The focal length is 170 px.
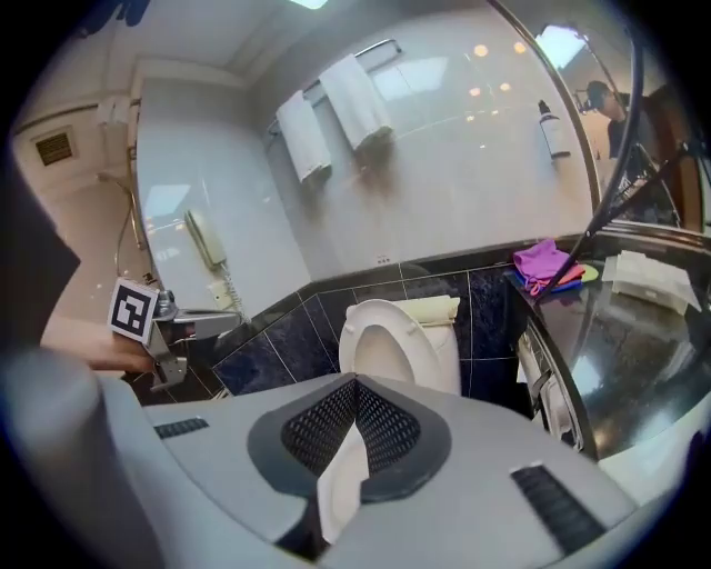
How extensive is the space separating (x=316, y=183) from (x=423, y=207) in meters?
0.43

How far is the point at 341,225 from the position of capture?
2.072ft

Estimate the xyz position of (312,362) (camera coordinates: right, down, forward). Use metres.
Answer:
(-0.218, 0.362, 0.778)

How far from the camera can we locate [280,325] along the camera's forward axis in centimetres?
66.2

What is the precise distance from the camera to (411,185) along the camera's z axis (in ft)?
1.52

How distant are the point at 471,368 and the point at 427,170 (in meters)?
0.79

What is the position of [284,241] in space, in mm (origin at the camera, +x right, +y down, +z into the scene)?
(-331, -220, 724)

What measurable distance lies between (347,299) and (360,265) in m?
0.19

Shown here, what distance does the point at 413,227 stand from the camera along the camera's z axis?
51.8 centimetres

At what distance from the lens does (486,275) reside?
0.47 meters

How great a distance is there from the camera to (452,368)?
1.621 ft

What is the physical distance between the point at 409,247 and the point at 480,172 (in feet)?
1.05

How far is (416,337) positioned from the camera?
0.44 meters

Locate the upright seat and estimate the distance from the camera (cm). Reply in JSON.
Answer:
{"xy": [358, 335], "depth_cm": 54.5}

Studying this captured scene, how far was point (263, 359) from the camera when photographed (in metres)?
0.57

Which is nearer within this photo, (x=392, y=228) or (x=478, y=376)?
(x=392, y=228)

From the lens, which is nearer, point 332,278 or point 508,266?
point 508,266
